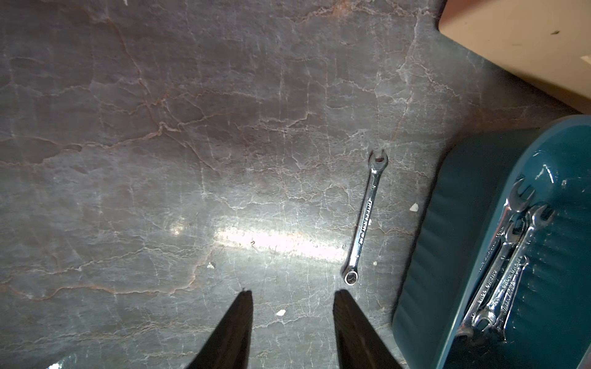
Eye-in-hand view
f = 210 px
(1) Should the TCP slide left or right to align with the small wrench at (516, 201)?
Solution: Right.
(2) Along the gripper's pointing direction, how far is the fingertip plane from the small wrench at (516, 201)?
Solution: 119 mm.
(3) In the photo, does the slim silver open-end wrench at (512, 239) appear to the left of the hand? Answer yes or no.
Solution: No.
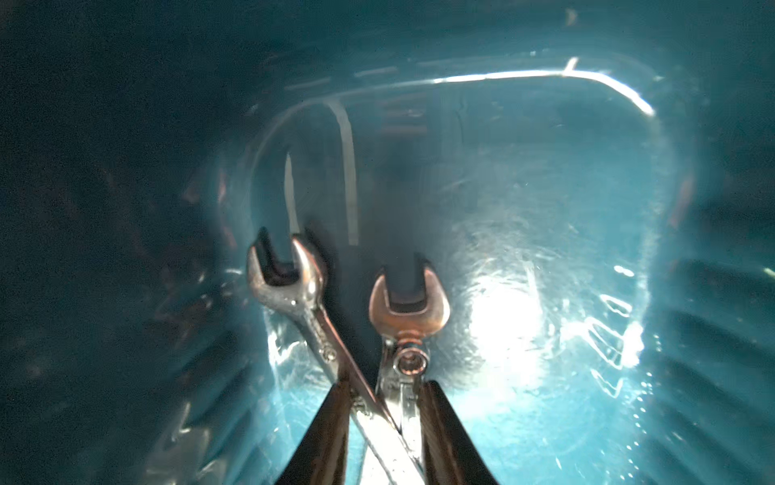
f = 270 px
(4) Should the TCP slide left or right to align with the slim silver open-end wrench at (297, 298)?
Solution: Left.
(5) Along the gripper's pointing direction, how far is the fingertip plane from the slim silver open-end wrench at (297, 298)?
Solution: 11 mm.
